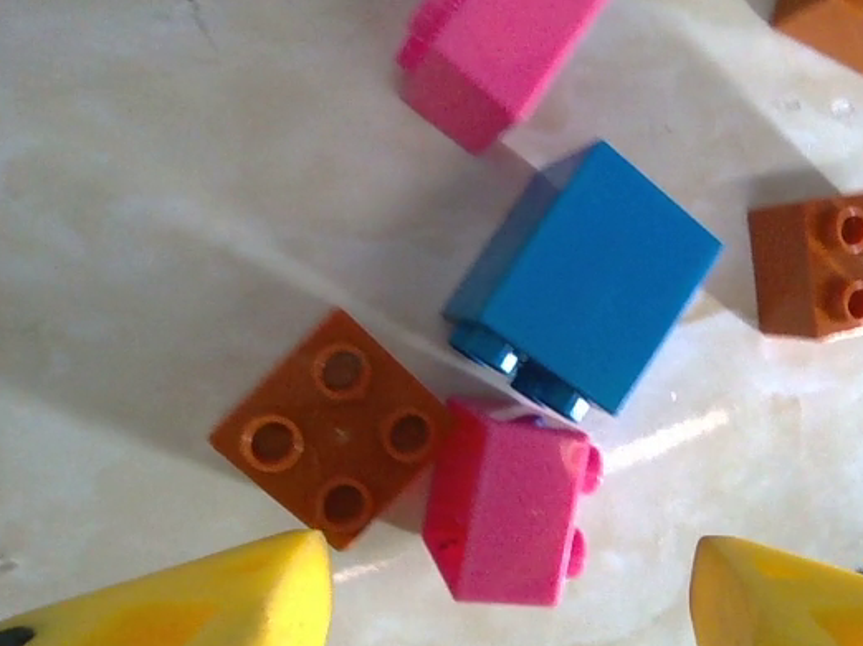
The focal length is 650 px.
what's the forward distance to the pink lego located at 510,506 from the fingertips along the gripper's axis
I'd say 0.7 in.
